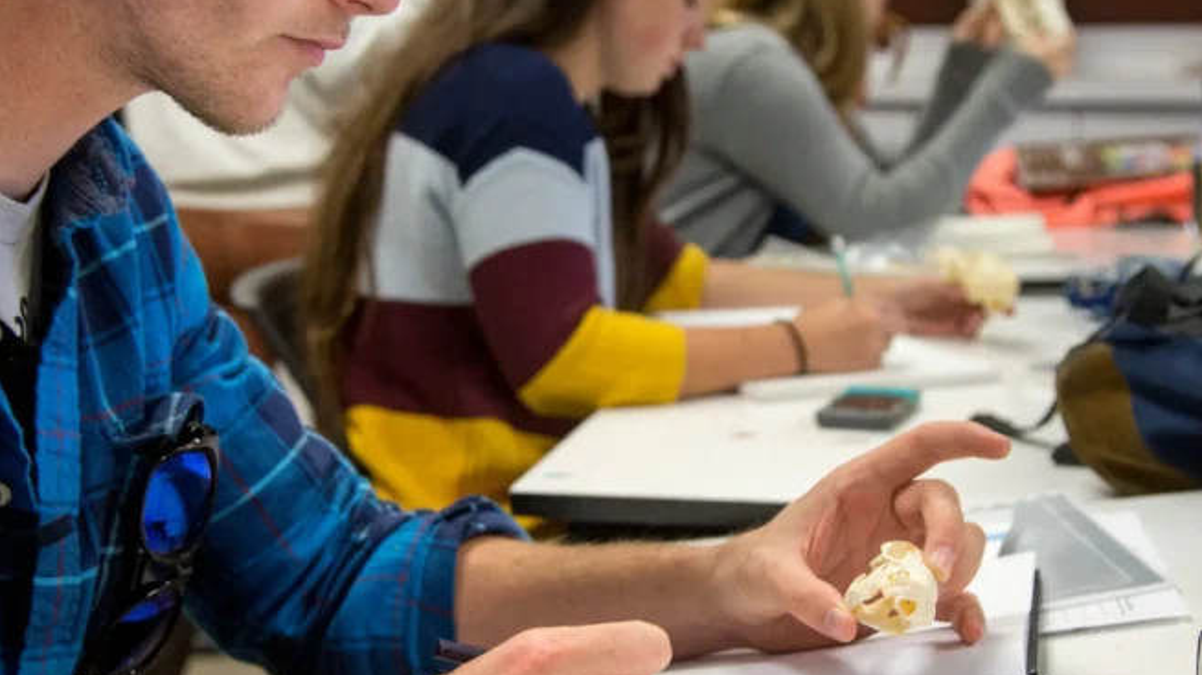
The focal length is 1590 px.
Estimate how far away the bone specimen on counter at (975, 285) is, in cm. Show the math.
Edge pixels: (935, 251), (1016, 307)
Actual size ≈ 11.3 cm
Size in pixels = sqrt((1016 - 935)^2 + (307 - 251)^2) = 98 px
Distance from the camera = focal length * actual size / size in pixels = 1590 * 11.3 / 98 = 183.3 cm
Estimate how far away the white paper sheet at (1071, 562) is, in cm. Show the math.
Edge pixels: (970, 514), (1188, 615)
Actual size ≈ 14.7 cm
Size in pixels = sqrt((1188 - 970)^2 + (615 - 514)^2) = 240 px
Distance from the camera = focal length * actual size / size in pixels = 1590 * 14.7 / 240 = 97.4 cm
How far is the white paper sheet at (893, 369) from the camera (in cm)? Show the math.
Edge pixels: (665, 316), (996, 376)
Actual size ≈ 34.9 cm
Size in pixels = sqrt((996 - 665)^2 + (376 - 316)^2) = 336 px
Distance from the camera = focal length * actual size / size in pixels = 1590 * 34.9 / 336 = 165.2 cm
